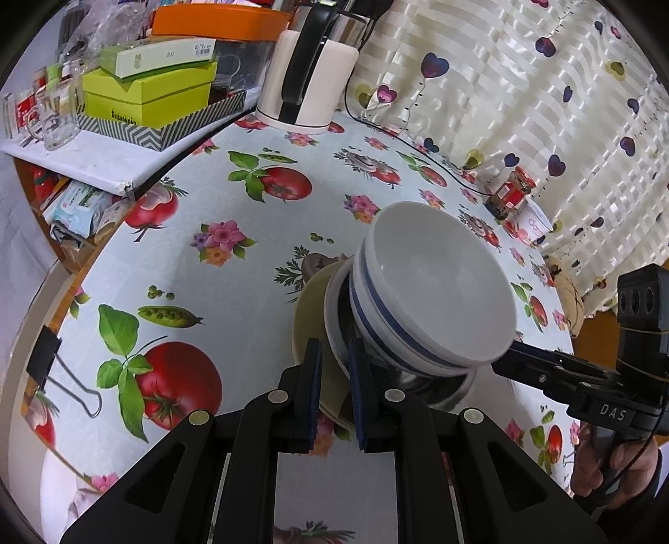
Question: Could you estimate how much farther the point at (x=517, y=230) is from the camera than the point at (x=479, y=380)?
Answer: 282 millimeters

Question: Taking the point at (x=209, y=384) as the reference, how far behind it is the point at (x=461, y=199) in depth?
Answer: 323 millimeters

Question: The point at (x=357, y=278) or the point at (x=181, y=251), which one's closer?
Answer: The point at (x=357, y=278)

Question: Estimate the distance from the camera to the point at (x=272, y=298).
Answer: 212 millimeters

